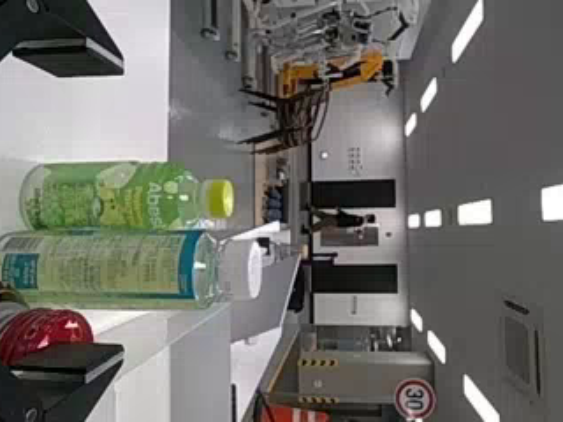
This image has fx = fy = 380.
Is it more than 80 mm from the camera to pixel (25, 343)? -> Yes
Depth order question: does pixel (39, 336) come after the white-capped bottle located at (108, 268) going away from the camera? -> No
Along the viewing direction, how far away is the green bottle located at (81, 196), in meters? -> 0.282
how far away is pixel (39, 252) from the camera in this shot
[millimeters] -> 254
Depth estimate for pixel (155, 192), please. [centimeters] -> 27.6
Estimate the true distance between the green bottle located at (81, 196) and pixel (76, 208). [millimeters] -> 10
